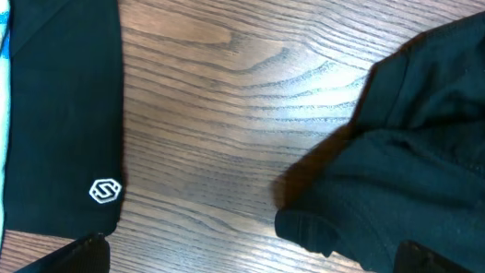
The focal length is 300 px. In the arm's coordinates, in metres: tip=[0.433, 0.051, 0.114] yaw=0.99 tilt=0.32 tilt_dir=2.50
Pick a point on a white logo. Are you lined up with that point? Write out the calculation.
White logo: pixel (106, 189)
Where the gripper would land: (249, 169)
Gap right in the image ≈ -0.098 m
Gap up in the image ≈ -0.011 m
Image right, in the arm's axes = (cos(yaw), sin(yaw)) = (cos(0.99), sin(0.99)) = (0.549, 0.836)
Image up, in the arm's axes = (-sin(yaw), cos(yaw)) = (-0.836, 0.549)
Move = gap right * image right + gap up * image up = -0.098 * (0.549, 0.836) + (-0.011) * (-0.836, 0.549) = (-0.045, -0.088) m
Goal = tip + move = (0.433, 0.051) + (-0.045, -0.088) = (0.388, -0.037) m
Distance to move = sqrt((-0.045)^2 + (-0.088)^2) = 0.099 m
Lined up (within 0.02 m)? 0.099 >= 0.02, so no
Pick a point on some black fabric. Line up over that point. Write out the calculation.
Black fabric: pixel (66, 74)
Where the gripper would land: (249, 169)
Gap right in the image ≈ -0.123 m
Gap up in the image ≈ 0.065 m
Image right, in the arm's axes = (cos(yaw), sin(yaw)) = (cos(0.99), sin(0.99)) = (0.549, 0.836)
Image up, in the arm's axes = (-sin(yaw), cos(yaw)) = (-0.836, 0.549)
Move = gap right * image right + gap up * image up = -0.123 * (0.549, 0.836) + 0.065 * (-0.836, 0.549) = (-0.122, -0.067) m
Goal = tip + move = (0.433, 0.051) + (-0.122, -0.067) = (0.311, -0.016) m
Distance to move = sqrt((-0.122)^2 + (-0.067)^2) = 0.139 m
Already lined up (within 0.02 m)? 0.139 >= 0.02, so no
